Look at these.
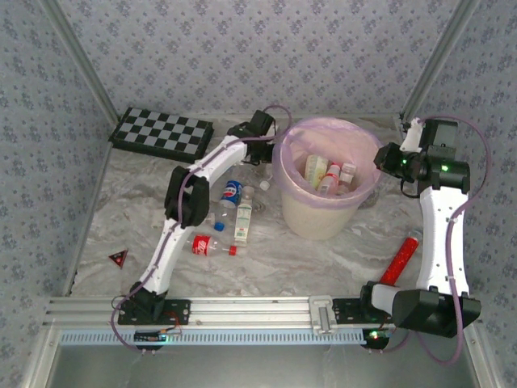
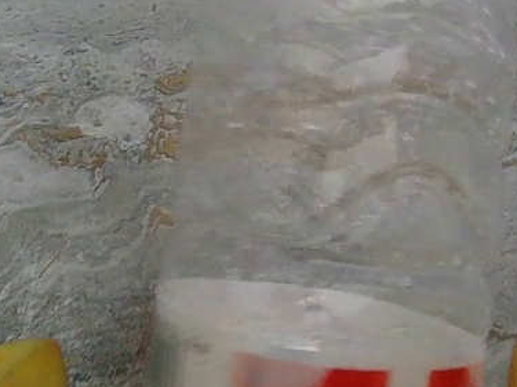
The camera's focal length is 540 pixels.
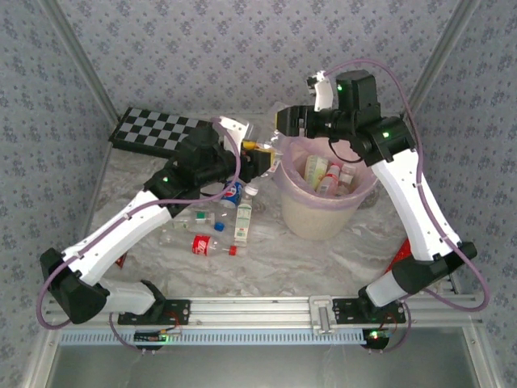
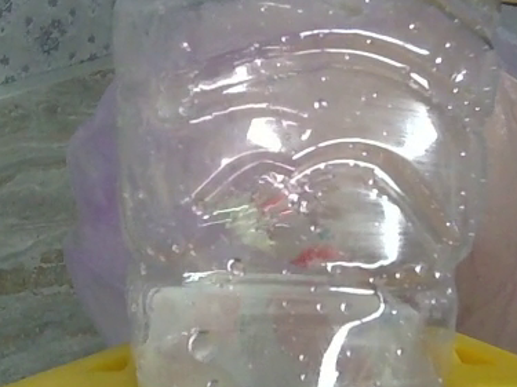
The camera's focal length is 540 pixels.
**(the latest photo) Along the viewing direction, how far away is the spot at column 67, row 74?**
66.7 cm

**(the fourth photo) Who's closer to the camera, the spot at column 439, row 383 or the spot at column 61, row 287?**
the spot at column 439, row 383

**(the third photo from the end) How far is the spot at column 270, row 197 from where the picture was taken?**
14.0 cm

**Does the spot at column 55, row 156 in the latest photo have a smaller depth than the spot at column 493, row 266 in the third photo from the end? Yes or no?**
no

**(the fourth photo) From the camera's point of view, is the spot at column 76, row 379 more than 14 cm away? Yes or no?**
no

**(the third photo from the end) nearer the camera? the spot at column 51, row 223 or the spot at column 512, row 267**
the spot at column 51, row 223

